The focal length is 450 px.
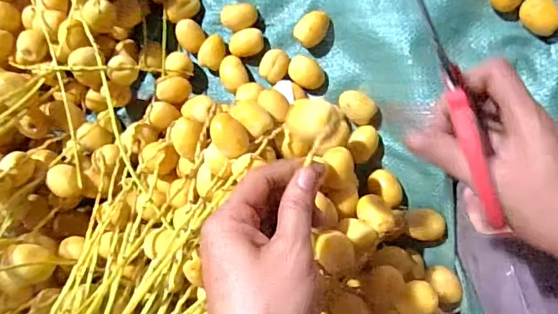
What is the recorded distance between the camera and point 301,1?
0.48 m

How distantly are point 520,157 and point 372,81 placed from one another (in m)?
0.24

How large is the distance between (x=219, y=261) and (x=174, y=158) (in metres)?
0.23

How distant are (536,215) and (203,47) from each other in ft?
1.21

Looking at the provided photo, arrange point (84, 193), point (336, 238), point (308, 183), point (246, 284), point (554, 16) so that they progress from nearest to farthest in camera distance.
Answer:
point (246, 284) < point (308, 183) < point (336, 238) < point (554, 16) < point (84, 193)

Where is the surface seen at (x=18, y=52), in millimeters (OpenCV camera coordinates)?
(-287, -116, 502)

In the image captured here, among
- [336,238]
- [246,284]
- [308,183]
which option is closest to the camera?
[246,284]

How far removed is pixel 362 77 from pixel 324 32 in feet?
0.20

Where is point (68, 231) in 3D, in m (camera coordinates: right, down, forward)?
(-0.229, 0.081, 0.503)

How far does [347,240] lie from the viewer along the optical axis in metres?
0.37

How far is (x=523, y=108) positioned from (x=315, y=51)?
10.60 inches

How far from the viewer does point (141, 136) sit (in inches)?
17.94

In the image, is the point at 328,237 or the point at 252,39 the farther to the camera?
the point at 252,39

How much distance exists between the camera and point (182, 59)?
491mm

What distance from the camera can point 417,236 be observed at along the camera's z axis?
17.10 inches

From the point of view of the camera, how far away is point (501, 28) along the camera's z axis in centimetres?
43.6

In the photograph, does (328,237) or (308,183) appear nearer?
(308,183)

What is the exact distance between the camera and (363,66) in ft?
1.55

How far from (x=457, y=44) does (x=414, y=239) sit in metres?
0.20

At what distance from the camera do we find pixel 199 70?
51.2cm

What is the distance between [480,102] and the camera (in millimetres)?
269

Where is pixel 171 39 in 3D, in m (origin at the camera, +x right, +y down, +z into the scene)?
(-0.121, -0.133, 0.509)

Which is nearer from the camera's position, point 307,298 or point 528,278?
point 307,298
